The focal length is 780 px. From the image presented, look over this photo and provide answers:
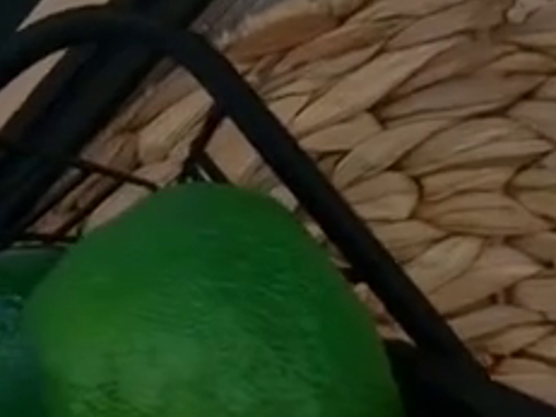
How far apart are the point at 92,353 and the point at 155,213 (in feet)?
0.070

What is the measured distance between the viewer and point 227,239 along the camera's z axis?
9.4cm

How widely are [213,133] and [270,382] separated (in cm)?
15.1

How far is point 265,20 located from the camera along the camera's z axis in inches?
9.01

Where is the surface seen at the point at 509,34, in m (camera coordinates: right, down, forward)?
(0.060, -0.046, 0.229)

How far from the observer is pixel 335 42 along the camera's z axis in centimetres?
22.8

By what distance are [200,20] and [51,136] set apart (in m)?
0.056

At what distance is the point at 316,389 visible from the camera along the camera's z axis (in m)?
0.085

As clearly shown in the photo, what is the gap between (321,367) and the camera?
8.7 centimetres

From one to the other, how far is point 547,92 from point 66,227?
140mm

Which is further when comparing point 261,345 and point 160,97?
point 160,97

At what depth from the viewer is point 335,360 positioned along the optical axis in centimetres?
8.8

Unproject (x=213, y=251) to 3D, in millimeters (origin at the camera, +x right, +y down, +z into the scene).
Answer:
(-8, 5, 92)

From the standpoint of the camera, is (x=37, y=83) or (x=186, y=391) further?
(x=37, y=83)

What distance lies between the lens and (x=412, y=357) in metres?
0.103

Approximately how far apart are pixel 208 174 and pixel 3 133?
6.3cm

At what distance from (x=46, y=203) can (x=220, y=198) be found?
0.145 m

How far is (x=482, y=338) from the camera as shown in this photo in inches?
9.22

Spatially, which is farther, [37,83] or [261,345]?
[37,83]

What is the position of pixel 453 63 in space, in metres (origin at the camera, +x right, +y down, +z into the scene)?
(0.046, -0.039, 0.228)

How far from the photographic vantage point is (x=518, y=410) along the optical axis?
8.8 centimetres
